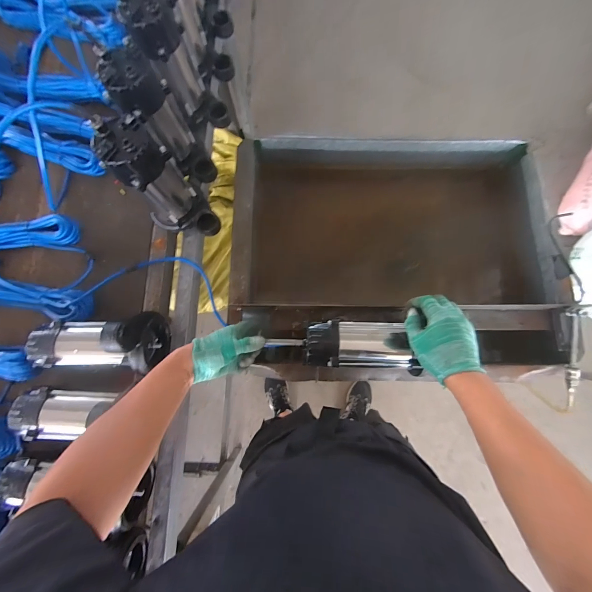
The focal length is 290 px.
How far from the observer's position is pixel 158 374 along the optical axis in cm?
42.4

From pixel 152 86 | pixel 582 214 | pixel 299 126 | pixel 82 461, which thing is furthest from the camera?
pixel 299 126

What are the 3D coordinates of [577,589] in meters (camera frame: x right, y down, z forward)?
(0.257, 0.268, 0.261)

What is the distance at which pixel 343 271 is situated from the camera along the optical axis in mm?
835

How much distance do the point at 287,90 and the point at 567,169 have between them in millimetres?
1618

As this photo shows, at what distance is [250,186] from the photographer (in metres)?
0.703

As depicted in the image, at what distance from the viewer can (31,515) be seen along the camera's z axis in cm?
26.8

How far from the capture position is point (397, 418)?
1368 mm

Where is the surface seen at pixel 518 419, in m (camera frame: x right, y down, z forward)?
(0.277, 0.153, 0.355)

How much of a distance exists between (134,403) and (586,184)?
6.488 ft

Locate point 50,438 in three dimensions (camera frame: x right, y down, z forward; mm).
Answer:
(-457, 267, 534)

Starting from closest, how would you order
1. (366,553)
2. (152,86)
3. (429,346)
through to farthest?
(366,553)
(429,346)
(152,86)

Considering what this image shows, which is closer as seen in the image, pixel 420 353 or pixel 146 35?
pixel 420 353

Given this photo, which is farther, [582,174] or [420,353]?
[582,174]

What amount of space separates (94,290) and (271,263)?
0.406 m

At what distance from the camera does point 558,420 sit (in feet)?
4.776

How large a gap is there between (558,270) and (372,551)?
2.358ft

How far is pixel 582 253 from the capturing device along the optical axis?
1359 mm

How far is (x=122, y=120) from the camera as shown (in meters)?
0.448

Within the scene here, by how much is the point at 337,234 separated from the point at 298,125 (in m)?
1.378

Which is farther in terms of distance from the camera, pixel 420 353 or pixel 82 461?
pixel 420 353

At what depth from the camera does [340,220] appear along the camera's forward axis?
2.761 feet

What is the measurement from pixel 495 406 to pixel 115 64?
2.539 ft
